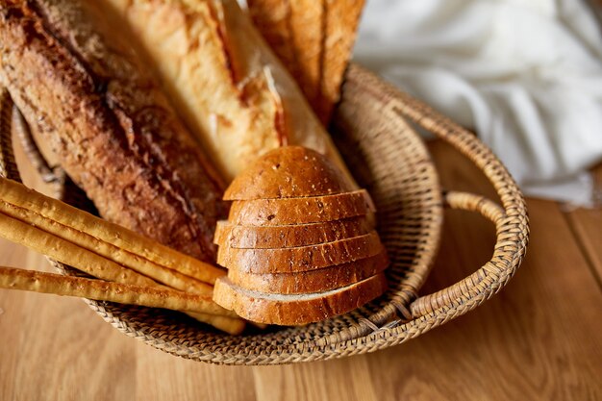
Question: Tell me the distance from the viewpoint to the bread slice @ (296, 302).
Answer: approx. 0.498 metres

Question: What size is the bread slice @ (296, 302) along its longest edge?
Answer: approx. 0.099 metres

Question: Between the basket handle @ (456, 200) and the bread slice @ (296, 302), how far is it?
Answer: approx. 0.146 metres

